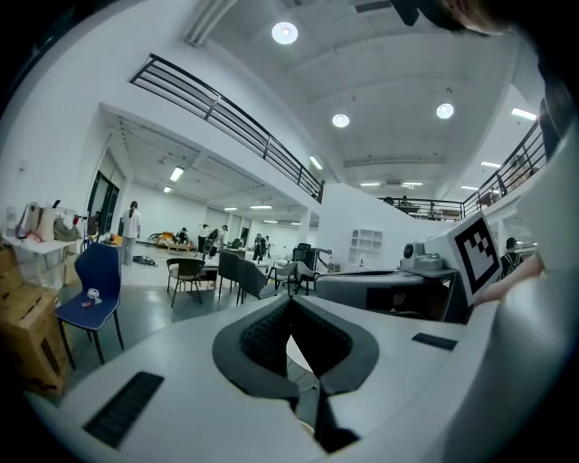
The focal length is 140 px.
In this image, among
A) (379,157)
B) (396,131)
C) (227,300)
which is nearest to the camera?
(227,300)

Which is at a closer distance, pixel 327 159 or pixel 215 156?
pixel 215 156

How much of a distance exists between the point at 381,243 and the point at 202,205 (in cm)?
810.2

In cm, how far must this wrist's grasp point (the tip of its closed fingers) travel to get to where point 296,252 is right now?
332.6

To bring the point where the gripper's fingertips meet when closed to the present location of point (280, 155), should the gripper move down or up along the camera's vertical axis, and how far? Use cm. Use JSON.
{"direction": "up", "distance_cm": 231.1}

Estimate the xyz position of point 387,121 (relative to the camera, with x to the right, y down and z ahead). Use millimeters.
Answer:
(3919, -4293, 4016)

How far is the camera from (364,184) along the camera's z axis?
836.1 cm

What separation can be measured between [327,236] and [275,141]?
12.345ft

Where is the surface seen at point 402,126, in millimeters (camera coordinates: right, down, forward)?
(4568, -4170, 3904)

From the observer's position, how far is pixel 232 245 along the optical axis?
680.1cm

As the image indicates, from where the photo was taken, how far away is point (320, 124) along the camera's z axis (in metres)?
5.32

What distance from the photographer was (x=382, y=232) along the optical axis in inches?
159.98

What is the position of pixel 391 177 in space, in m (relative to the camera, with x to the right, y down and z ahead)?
(6.307, -3.141, 7.202)

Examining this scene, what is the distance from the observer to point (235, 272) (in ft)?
6.30

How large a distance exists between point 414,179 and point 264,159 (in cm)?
891.7

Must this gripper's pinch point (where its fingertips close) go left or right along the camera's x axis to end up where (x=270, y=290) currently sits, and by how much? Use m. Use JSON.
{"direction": "left", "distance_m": 0.287}

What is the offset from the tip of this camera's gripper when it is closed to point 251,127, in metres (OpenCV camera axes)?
(-0.953, -2.510, 2.768)

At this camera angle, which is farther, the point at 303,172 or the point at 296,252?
the point at 303,172

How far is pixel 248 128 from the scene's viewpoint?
2979 mm

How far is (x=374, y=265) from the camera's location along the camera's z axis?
392.7 cm

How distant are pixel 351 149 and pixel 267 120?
493.7 centimetres

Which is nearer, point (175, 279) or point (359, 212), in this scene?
point (175, 279)

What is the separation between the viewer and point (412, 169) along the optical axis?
19.112ft

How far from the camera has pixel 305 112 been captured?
14.446 ft

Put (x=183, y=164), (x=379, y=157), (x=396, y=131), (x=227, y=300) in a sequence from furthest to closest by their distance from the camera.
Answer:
(x=379, y=157), (x=396, y=131), (x=183, y=164), (x=227, y=300)

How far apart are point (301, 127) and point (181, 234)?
283.49 inches

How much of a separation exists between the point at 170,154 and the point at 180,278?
10.471 ft
